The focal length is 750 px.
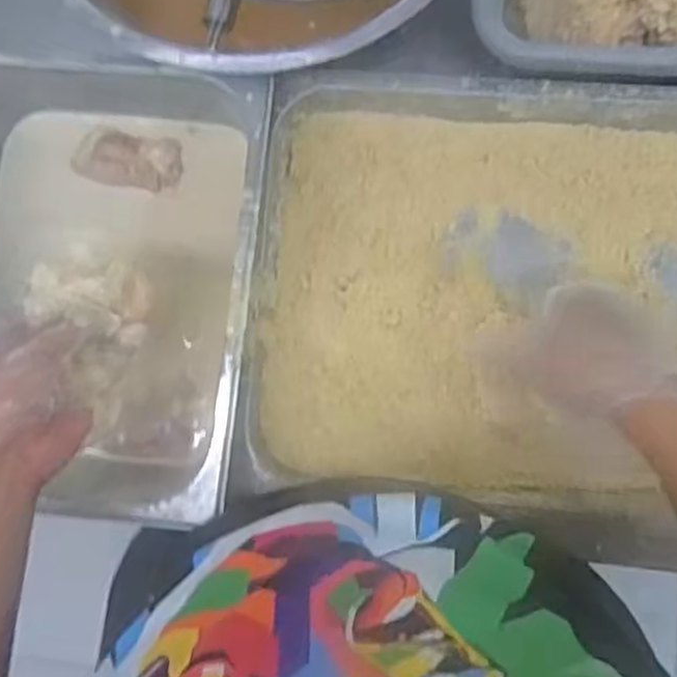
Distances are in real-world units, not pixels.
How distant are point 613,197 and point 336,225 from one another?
0.745 feet

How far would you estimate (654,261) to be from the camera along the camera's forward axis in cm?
59.2

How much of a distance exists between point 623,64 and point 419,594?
0.383 meters

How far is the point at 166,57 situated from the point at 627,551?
0.509 metres

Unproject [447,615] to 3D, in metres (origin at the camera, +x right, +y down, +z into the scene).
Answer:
(0.046, 0.111, 0.328)

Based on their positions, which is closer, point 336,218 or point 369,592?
point 369,592

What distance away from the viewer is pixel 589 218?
59.5cm

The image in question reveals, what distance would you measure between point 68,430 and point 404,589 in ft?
0.783

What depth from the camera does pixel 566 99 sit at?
54.4cm

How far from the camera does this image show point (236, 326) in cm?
52.7

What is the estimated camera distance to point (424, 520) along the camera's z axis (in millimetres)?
395

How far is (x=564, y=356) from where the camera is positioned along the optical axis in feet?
1.609

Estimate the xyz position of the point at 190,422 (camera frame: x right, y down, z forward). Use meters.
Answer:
(-0.116, 0.062, 0.618)

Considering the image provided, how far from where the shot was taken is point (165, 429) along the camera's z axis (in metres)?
0.617

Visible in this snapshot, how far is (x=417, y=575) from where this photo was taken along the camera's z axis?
1.153 feet

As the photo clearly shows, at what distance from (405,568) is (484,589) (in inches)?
1.43

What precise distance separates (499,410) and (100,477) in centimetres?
30.2

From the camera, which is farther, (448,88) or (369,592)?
(448,88)

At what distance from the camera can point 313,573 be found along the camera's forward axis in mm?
353

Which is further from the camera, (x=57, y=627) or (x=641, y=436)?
(x=57, y=627)

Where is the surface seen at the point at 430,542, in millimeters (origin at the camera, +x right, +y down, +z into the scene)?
(46, 97, 385)

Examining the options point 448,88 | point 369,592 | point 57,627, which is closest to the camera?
point 369,592

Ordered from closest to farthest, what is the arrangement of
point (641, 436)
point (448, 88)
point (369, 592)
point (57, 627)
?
point (369, 592)
point (641, 436)
point (448, 88)
point (57, 627)
